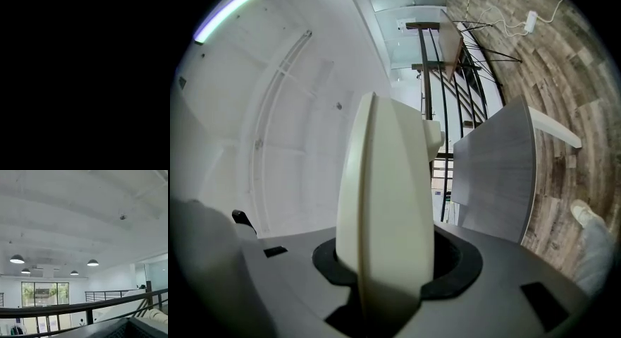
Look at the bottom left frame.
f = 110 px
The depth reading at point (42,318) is 7.61 metres.
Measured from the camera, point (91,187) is 2.90 metres away.
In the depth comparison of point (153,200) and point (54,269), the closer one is point (153,200).
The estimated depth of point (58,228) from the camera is 4.92 metres.
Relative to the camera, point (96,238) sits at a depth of 5.52 metres.
